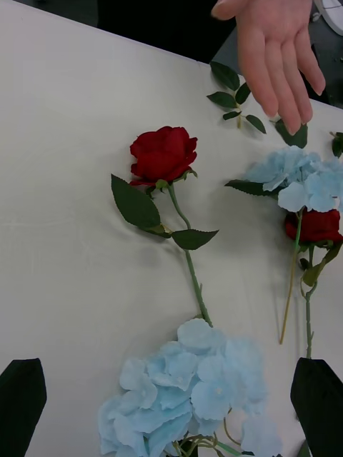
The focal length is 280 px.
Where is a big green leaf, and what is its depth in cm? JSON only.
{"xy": [137, 208], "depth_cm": 31.1}
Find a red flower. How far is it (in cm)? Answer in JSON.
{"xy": [168, 154], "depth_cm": 30.5}
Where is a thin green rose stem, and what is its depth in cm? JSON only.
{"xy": [198, 290], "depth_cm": 34.8}
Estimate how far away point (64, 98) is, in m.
0.34
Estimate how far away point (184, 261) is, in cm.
35.6
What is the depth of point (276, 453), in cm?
22.3
